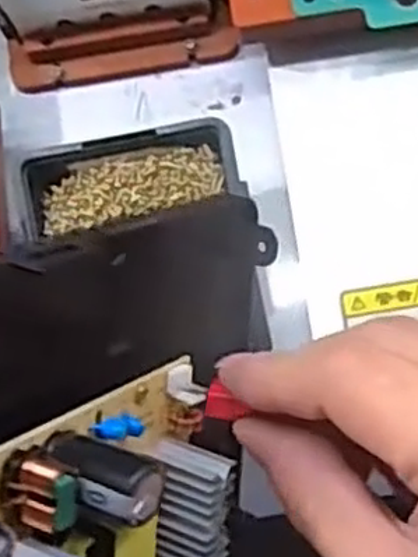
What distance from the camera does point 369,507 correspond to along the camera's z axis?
0.732 ft

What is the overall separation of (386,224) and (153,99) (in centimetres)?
17.2

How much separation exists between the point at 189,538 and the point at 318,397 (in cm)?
6.4

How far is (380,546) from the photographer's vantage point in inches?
8.52

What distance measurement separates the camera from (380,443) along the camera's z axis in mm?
199

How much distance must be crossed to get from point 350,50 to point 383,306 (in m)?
0.158

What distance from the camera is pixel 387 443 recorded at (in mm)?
198

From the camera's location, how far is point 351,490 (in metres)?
0.227

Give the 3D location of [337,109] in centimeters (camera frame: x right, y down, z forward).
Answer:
(7.7, -10.2, 54.2)

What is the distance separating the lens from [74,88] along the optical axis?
596mm

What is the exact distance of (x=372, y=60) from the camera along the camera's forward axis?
54.3cm

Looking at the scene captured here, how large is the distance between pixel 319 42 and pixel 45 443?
1.247 ft

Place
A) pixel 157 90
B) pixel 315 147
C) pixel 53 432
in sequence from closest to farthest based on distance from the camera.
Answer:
pixel 53 432 < pixel 315 147 < pixel 157 90

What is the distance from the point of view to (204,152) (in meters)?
0.511

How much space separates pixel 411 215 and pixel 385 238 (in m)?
0.022

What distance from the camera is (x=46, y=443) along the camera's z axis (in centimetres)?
22.0

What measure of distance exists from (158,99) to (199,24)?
0.054 meters

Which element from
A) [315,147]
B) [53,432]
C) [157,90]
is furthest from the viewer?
[157,90]

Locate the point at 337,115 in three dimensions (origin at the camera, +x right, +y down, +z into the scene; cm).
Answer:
(7.7, -9.8, 54.1)

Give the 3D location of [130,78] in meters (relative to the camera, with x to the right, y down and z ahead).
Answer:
(-0.049, -0.128, 0.594)

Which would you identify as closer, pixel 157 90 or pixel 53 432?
pixel 53 432

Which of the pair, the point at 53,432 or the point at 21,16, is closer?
the point at 53,432
